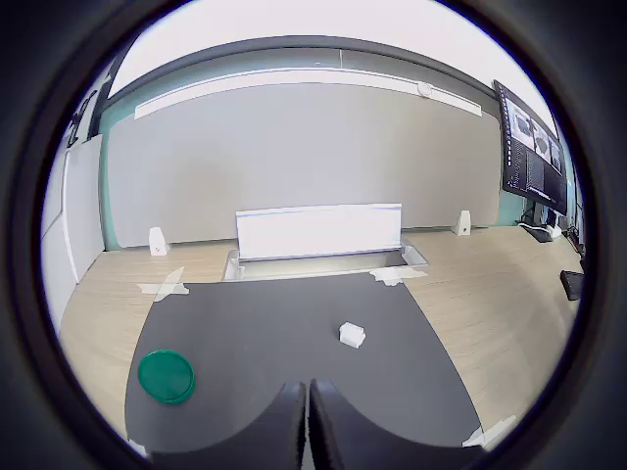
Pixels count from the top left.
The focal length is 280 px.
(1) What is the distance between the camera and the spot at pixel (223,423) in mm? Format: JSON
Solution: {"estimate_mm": 183}
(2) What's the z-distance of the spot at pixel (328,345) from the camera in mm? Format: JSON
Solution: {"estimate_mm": 297}
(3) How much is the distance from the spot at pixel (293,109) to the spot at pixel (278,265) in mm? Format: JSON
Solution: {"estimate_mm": 292}
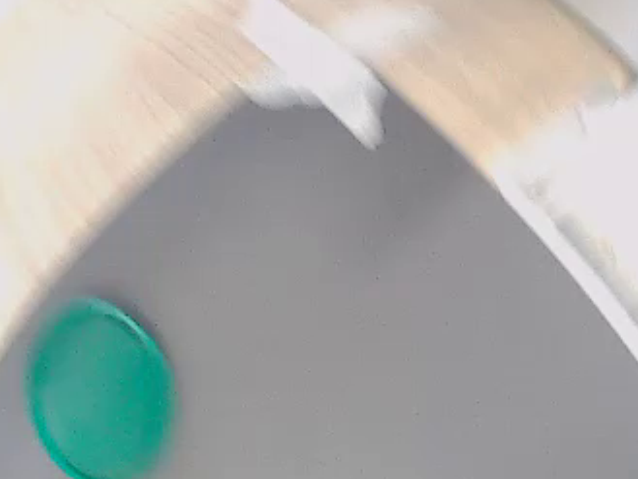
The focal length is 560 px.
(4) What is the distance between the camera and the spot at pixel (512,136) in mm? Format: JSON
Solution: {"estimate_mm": 256}
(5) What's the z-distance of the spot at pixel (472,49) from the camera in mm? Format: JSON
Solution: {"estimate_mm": 272}
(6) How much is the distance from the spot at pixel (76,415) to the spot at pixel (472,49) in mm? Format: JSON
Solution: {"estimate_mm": 278}
